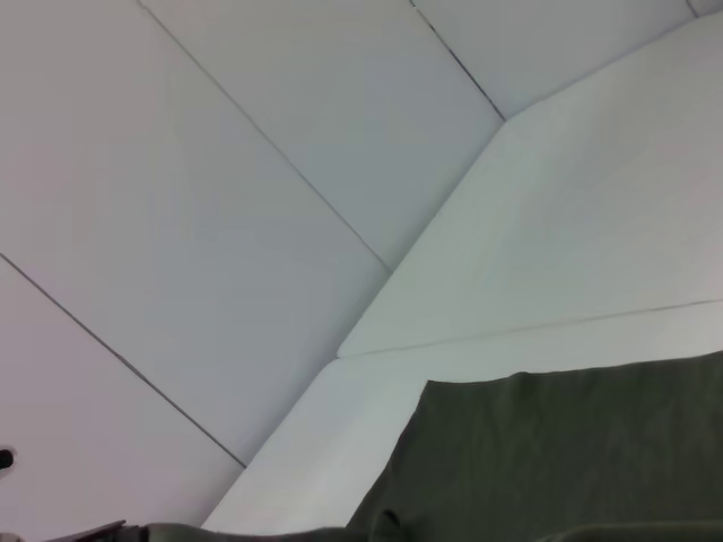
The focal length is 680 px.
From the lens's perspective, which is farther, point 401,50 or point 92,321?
point 401,50

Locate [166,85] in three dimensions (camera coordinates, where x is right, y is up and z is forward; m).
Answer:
(-0.293, 0.276, 1.005)

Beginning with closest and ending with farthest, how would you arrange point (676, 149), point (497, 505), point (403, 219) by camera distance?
point (497, 505) < point (676, 149) < point (403, 219)

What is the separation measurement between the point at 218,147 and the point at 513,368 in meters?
0.602

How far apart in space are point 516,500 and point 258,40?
2.760 ft

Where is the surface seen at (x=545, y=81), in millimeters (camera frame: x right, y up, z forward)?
(305, 331, 1185)

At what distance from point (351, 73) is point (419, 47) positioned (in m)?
0.153

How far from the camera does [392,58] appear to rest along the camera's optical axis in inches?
47.12

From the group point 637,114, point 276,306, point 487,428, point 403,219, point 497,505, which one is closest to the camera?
point 497,505

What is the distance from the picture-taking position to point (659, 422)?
1.484 feet

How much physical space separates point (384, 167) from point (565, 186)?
37.9 cm

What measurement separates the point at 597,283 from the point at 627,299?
56mm

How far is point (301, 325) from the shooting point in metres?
1.046

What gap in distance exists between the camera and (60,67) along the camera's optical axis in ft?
3.063

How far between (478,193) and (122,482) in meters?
0.668

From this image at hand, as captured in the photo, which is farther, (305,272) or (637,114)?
(305,272)

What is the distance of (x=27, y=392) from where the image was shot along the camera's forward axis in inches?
33.66

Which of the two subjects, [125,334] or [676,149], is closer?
[676,149]

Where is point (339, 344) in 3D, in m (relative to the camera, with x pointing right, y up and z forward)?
(-0.044, -0.110, 1.068)

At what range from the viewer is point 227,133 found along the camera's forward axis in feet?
3.411

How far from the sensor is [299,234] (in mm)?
1070

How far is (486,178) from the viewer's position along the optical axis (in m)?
1.124

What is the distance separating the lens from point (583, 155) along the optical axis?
89.5cm
